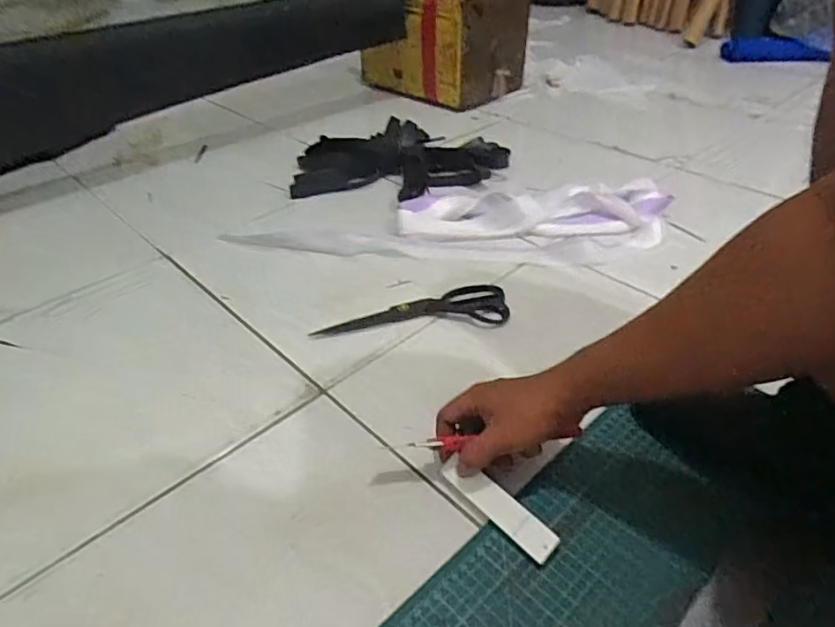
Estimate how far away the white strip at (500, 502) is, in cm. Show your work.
Opposite edges: (447, 460), (551, 553)
Real span parallel to the image plane ≈ 11.7 cm
Apparent span = √((551 - 447)² + (553 - 460)²) = 140 px
Focal length ≈ 560 px
Depth = focal length · real span / apparent span = 560 · 11.7 / 140 = 46.8 cm
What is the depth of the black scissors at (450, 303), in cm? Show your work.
Opposite edges: (311, 333), (508, 320)
Real span parallel to the image plane ≈ 24.3 cm
Apparent span = √((508 - 311)² + (333 - 320)²) = 197 px
Depth = focal length · real span / apparent span = 560 · 24.3 / 197 = 69.1 cm
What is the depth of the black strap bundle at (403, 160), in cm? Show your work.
Opposite edges: (297, 157), (509, 163)
Real span parallel to the image plane ≈ 38.7 cm
Apparent span = √((509 - 297)² + (163 - 157)²) = 212 px
Depth = focal length · real span / apparent span = 560 · 38.7 / 212 = 102.2 cm
